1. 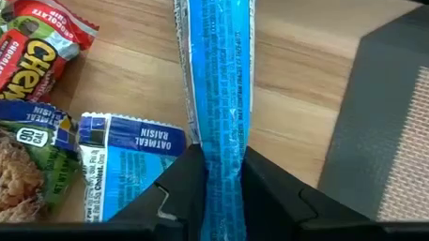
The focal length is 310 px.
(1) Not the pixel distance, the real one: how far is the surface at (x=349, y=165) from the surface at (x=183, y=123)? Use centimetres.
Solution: 7 centimeters
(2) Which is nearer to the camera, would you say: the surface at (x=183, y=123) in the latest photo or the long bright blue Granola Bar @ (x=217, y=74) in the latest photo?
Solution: the long bright blue Granola Bar @ (x=217, y=74) in the latest photo
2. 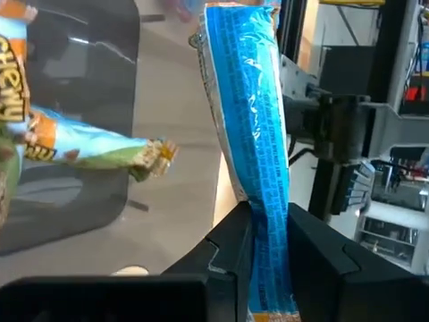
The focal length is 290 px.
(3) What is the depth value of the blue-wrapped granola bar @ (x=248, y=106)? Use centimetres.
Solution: 9 centimeters
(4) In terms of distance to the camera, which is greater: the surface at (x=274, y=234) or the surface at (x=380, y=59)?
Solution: the surface at (x=380, y=59)
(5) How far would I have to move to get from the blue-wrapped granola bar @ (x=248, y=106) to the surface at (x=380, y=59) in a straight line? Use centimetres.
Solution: 67 centimeters
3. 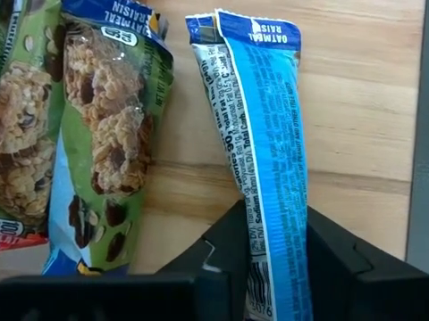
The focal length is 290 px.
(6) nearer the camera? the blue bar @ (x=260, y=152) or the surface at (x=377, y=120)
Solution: the blue bar @ (x=260, y=152)
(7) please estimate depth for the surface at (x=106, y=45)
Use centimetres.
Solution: 9 centimeters
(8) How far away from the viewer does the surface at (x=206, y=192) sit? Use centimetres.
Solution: 11 centimeters
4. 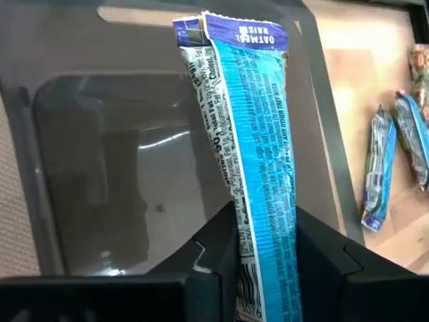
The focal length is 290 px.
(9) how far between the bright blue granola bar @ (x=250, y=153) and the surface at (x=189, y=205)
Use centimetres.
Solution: 13 centimeters
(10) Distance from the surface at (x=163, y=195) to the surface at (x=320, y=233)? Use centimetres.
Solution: 13 centimeters
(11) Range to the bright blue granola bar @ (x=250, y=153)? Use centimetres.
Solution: 8 centimeters
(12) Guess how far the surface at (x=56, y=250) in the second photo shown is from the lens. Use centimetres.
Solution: 20 centimeters
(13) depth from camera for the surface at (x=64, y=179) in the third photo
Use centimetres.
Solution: 9 centimeters
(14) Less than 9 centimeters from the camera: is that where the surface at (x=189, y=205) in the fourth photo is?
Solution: no
